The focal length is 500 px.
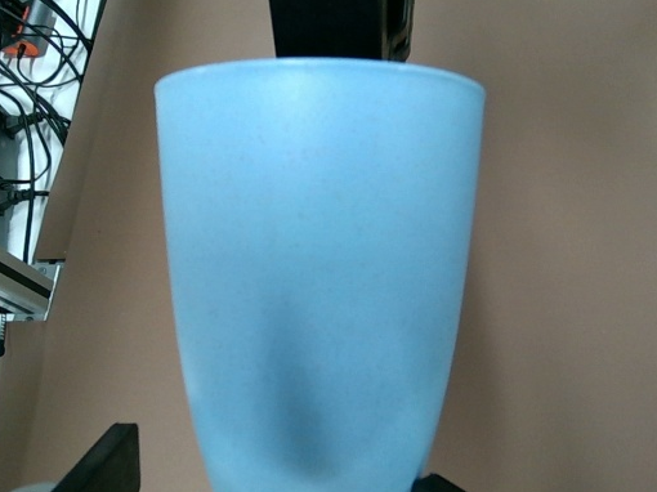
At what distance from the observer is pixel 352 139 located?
10.3 centimetres

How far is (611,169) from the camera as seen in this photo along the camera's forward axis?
1.872 ft

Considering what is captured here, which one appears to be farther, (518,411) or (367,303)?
(518,411)

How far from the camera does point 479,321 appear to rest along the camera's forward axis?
0.512 metres

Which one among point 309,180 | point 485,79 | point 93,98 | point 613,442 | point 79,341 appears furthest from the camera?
point 93,98

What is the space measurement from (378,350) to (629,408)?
0.458 metres

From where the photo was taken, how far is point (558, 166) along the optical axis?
1.895 ft

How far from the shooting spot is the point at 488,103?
622mm

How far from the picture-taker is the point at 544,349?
0.495 metres

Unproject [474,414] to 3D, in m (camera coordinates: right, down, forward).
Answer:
(0.139, 0.160, 0.475)

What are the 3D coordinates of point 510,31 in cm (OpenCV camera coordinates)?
(24.4, -28.7, 66.9)

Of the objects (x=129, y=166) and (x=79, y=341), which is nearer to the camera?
(x=79, y=341)

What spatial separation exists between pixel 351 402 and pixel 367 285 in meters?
0.030

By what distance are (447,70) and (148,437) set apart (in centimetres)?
55.9

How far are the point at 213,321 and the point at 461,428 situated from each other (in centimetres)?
41.2

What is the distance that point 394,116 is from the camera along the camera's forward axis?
0.105 meters

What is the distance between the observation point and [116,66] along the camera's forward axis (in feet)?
2.323

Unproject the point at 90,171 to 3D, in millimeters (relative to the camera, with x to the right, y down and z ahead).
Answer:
(-305, -95, 632)

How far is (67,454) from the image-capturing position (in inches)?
19.15

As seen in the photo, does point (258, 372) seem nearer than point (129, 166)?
Yes

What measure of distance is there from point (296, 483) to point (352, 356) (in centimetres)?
3.9

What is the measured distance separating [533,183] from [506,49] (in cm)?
20.5

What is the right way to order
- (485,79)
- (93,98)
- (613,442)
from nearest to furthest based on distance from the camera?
(613,442) < (485,79) < (93,98)
